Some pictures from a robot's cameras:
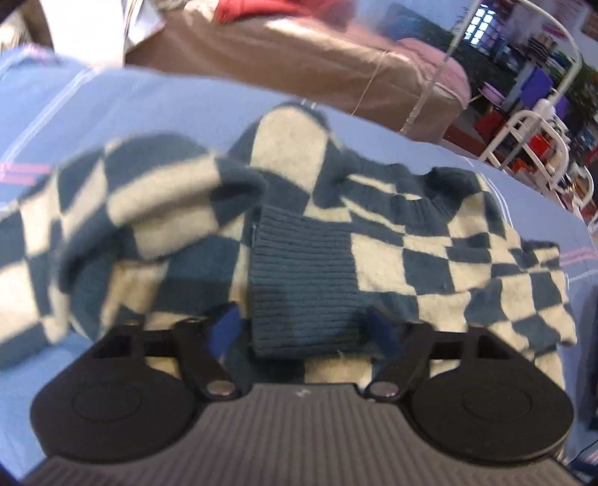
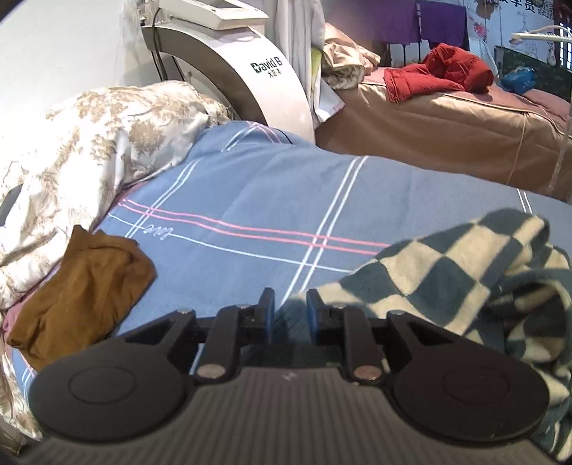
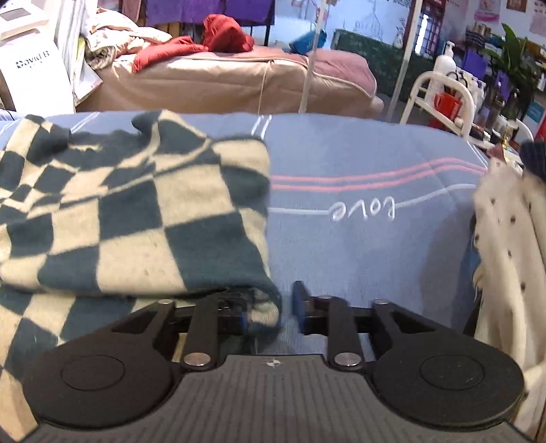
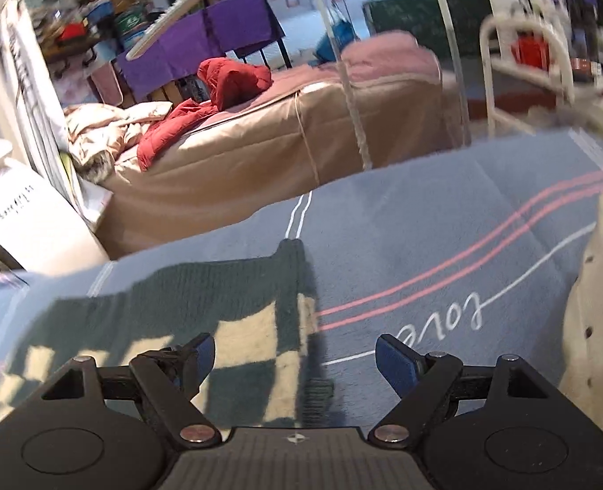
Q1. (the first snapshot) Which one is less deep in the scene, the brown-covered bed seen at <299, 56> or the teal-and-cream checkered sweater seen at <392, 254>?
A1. the teal-and-cream checkered sweater

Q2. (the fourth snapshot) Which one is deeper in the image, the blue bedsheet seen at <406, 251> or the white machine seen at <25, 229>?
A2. the white machine

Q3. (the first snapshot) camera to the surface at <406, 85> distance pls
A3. 81.1cm

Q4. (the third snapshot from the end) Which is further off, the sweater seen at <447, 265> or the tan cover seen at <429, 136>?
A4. the tan cover

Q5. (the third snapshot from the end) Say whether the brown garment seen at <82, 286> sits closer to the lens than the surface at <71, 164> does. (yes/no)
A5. yes

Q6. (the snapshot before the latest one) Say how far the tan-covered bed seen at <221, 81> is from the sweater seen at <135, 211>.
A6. 88.7cm

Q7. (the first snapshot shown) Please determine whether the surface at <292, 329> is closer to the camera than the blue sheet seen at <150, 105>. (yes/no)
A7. yes

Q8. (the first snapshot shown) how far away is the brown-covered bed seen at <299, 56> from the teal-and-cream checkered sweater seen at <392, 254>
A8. 83.1cm

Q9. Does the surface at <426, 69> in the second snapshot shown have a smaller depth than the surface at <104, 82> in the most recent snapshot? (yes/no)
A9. yes

